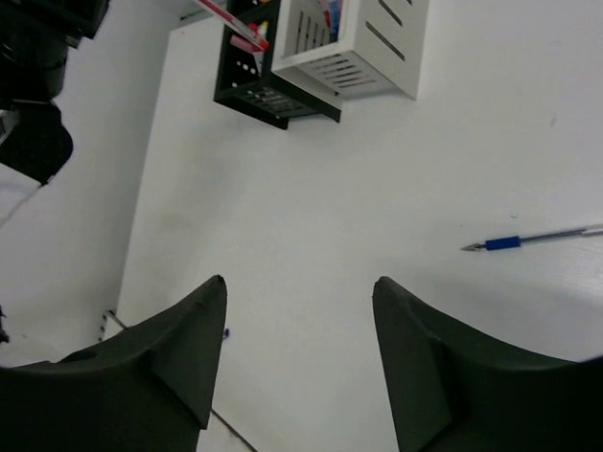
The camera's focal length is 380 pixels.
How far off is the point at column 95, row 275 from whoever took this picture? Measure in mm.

952

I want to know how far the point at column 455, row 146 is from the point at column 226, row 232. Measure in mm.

395

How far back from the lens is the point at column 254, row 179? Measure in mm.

611

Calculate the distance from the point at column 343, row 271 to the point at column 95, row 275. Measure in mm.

751

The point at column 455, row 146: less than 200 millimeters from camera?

no

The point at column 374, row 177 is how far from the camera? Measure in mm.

455

